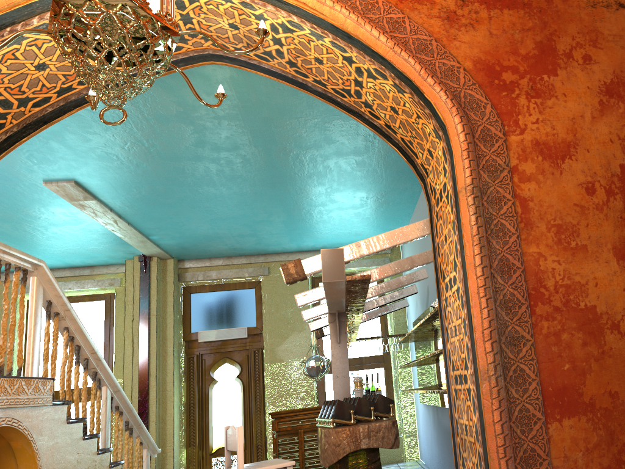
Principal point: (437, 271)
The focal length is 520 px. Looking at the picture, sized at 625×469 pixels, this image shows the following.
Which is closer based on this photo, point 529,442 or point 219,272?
point 529,442

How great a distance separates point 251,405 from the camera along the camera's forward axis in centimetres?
1029

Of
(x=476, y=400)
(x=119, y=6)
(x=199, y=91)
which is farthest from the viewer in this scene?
(x=199, y=91)

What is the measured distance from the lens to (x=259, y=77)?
4811mm

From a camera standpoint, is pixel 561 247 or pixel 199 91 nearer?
pixel 561 247

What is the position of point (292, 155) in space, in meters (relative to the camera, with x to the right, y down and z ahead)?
(-1.83, -1.44, 6.46)

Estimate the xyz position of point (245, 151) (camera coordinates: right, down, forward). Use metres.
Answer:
(-2.32, -1.44, 6.19)

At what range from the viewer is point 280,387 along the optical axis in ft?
33.6

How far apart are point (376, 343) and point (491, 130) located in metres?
7.96

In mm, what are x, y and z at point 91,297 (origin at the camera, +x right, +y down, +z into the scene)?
(-6741, 504, 10123)

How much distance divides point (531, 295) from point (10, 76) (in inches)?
151

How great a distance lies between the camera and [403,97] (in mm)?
3774

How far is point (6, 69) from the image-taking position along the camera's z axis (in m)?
3.47

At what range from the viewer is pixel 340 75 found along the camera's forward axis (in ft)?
13.3

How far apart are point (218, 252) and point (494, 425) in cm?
864

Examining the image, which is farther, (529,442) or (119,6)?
(529,442)

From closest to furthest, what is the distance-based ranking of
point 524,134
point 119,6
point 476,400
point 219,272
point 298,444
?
point 119,6 → point 476,400 → point 524,134 → point 298,444 → point 219,272

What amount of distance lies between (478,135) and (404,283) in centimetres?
367

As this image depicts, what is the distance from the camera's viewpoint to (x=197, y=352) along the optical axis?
1030 cm

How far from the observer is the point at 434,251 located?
434 cm

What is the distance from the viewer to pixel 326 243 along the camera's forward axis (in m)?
10.5

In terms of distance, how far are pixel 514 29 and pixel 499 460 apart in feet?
9.46

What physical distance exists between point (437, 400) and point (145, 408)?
5.40 m
